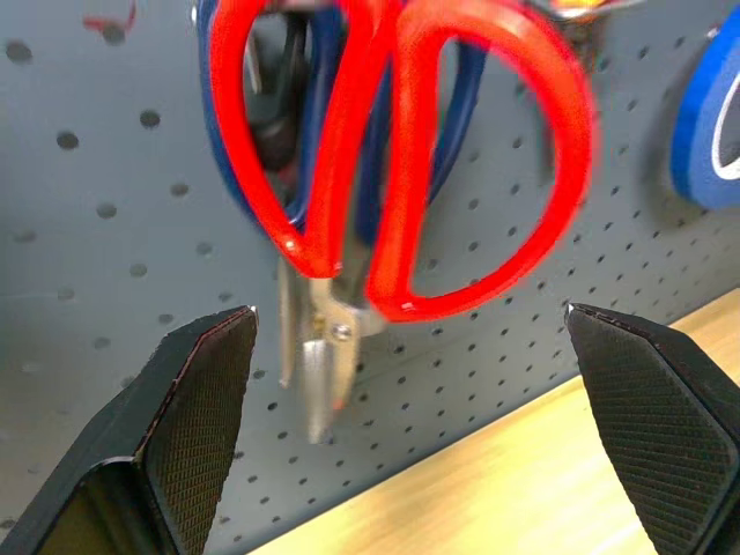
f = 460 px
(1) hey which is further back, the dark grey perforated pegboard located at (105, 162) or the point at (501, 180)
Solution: The point at (501, 180), by depth.
